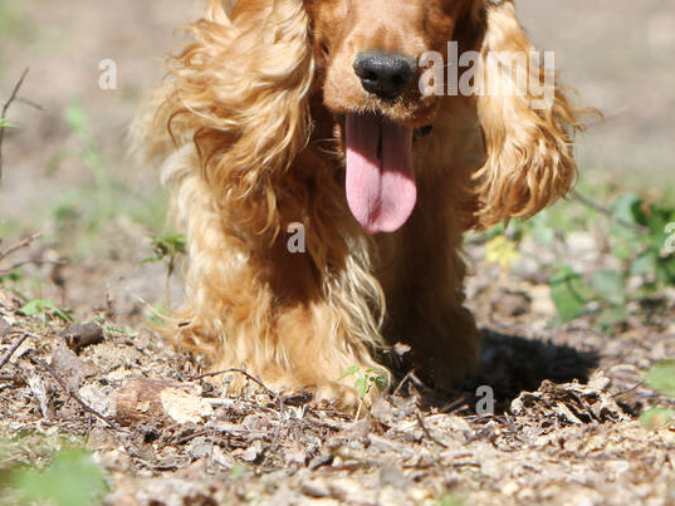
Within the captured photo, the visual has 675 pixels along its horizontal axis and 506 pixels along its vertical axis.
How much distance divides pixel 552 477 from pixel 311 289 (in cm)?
98

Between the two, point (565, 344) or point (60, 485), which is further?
point (565, 344)

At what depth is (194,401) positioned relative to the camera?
354 cm

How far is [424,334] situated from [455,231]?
29 centimetres

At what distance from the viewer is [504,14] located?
11.6 ft

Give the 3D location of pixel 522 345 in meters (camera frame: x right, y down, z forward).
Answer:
(0.51, 0.26, 4.36)

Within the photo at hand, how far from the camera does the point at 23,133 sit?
22.9 feet

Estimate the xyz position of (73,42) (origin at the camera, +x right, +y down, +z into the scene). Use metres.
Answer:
(-1.42, -1.14, 8.56)

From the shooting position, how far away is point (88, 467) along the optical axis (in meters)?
2.47

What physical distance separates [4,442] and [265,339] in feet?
2.76

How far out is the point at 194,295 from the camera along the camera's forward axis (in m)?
3.91

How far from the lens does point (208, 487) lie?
2959 millimetres

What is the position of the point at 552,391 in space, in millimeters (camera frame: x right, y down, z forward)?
(507, 326, 3695)

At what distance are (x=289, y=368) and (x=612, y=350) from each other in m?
1.01

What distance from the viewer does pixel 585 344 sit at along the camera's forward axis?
4388 millimetres

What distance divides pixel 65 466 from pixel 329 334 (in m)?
1.43

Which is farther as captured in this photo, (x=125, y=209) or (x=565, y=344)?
(x=125, y=209)

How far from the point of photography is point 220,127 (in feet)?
11.7

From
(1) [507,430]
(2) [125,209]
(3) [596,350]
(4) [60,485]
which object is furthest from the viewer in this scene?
(2) [125,209]

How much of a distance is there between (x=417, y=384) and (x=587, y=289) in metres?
0.76

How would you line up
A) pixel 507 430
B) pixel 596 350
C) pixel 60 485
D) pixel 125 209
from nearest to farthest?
1. pixel 60 485
2. pixel 507 430
3. pixel 596 350
4. pixel 125 209

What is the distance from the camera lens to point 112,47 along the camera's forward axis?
8491 mm
